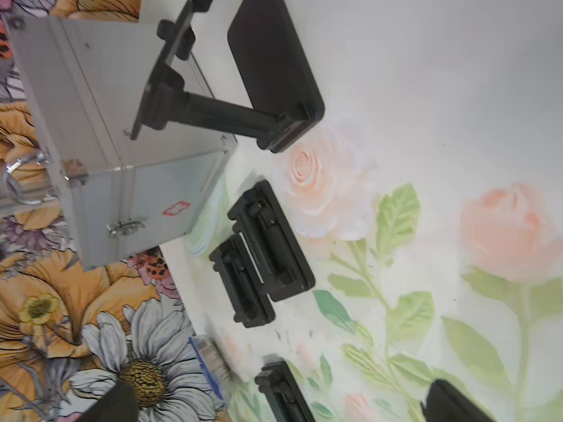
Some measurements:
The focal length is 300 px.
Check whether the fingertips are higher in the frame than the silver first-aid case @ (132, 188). no
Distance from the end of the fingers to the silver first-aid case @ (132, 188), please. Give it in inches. about 10.4 inches
